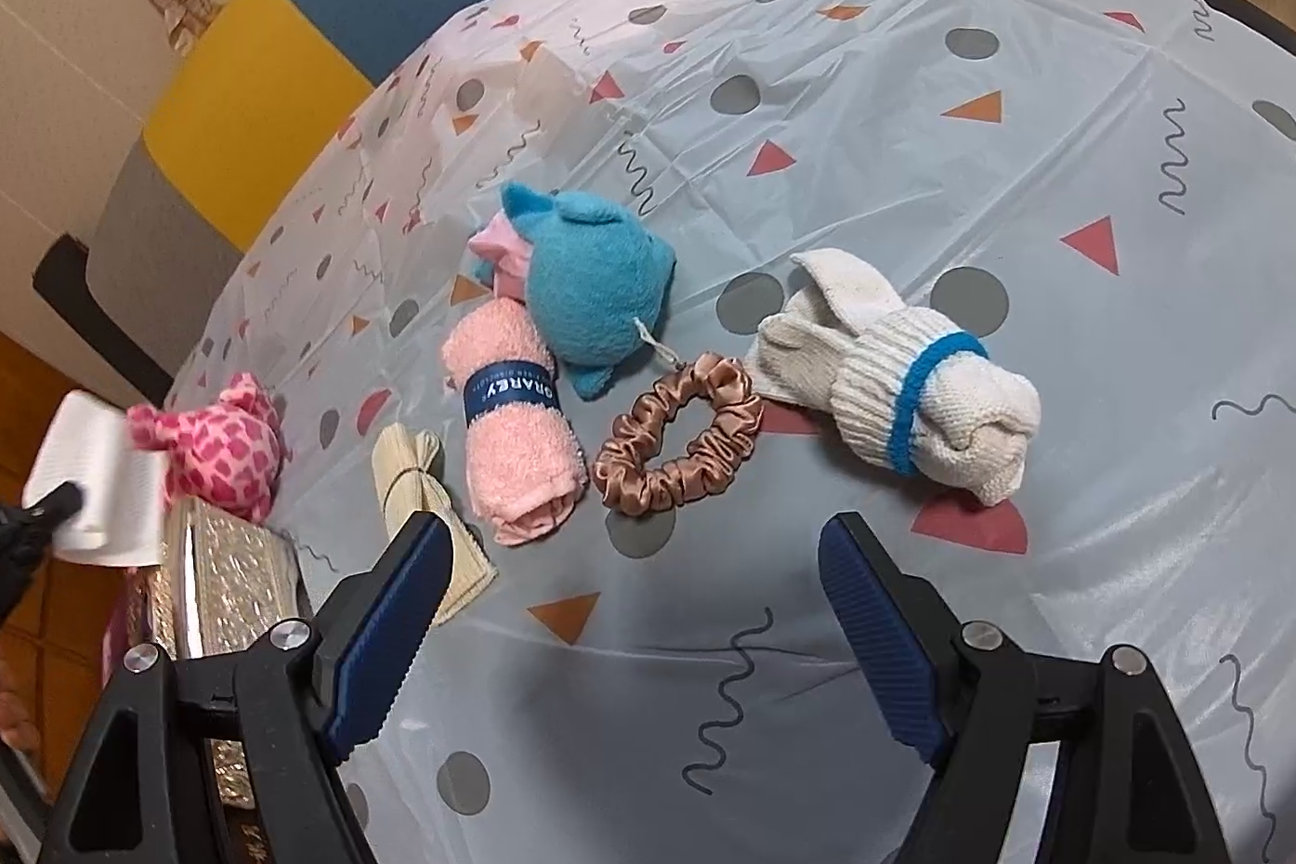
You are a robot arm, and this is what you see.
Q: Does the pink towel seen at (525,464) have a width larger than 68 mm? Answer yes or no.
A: no
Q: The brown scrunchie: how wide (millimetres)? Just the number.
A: 67
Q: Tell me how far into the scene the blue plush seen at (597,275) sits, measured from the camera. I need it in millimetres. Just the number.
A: 219
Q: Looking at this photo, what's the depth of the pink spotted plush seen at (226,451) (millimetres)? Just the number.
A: 342
